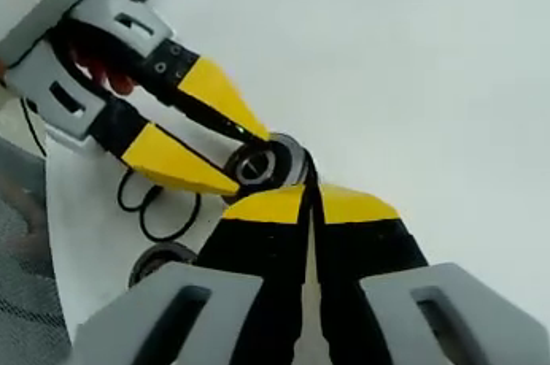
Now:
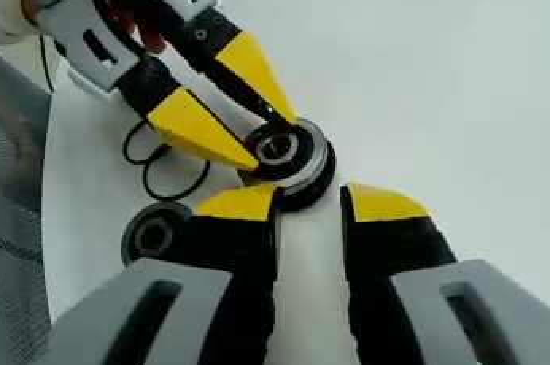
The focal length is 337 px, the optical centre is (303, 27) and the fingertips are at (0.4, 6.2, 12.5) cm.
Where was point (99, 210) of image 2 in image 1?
[103, 261]
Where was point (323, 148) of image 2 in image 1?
[301, 158]
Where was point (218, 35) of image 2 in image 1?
[177, 65]
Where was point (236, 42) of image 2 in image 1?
[196, 68]
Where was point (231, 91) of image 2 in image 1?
[201, 118]
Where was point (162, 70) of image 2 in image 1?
[129, 109]
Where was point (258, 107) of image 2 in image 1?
[229, 129]
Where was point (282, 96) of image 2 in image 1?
[250, 113]
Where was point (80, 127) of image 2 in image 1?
[74, 185]
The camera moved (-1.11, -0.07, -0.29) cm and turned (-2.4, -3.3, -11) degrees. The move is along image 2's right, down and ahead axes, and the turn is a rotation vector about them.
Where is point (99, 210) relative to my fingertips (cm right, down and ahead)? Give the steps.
Match in image 1: (103, 261)
Lens distortion: too large to triangulate
Estimated depth ~ 14.7 cm
Right of the camera ~ -11.8 cm
Down from the camera ~ 10.6 cm
From the fingertips = (right, down, depth) - fingertips = (-11.8, 10.6, 14.7) - (0.4, 6.2, 12.5) = (-12.2, 4.4, 2.2) cm
Would closing now pinch that exact spot? no
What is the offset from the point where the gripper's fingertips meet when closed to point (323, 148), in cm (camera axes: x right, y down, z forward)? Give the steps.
Match in image 1: (301, 158)
Lens distortion: too large to triangulate
Estimated depth ~ 13.1 cm
Right of the camera ~ 0.8 cm
Down from the camera ~ 4.9 cm
From the fingertips = (right, down, depth) - fingertips = (0.8, 4.9, 13.1) - (0.4, 6.2, 12.5) = (0.4, -1.3, 0.6) cm
Would closing now pinch that exact spot? maybe
